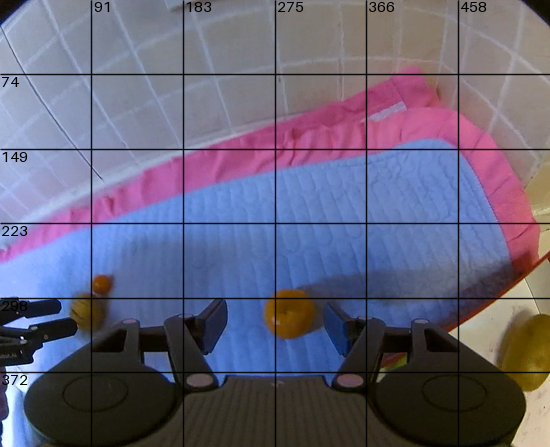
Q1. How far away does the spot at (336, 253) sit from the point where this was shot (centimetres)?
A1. About 23.2 cm.

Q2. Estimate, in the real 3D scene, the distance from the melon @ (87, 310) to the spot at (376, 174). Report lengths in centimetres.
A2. About 35.3 cm.

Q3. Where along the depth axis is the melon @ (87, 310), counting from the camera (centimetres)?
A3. About 21.4 cm.

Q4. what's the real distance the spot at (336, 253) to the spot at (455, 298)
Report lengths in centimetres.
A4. About 12.2 cm.

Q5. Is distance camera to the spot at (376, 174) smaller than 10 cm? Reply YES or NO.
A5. NO.

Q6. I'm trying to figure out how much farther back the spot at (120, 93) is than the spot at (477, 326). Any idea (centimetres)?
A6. About 5.8 cm.

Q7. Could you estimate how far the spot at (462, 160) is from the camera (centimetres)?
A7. About 20.9 cm.

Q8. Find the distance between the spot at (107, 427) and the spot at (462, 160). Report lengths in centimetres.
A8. About 31.4 cm.

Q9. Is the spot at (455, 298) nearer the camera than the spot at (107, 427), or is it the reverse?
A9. The spot at (107, 427).

